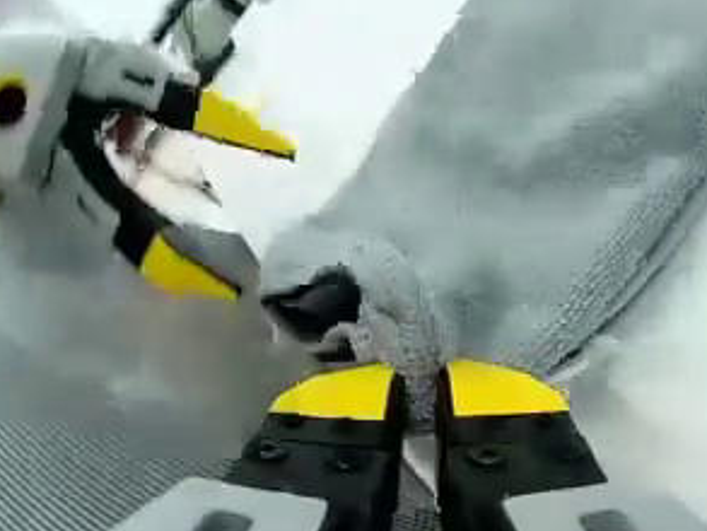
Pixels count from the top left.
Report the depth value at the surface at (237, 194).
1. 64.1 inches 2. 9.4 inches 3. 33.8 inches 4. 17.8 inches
4

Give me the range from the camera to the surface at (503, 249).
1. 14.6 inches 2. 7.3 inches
2

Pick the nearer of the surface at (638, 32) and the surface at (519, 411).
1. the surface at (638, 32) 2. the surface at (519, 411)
2

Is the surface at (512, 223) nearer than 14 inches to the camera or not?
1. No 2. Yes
2

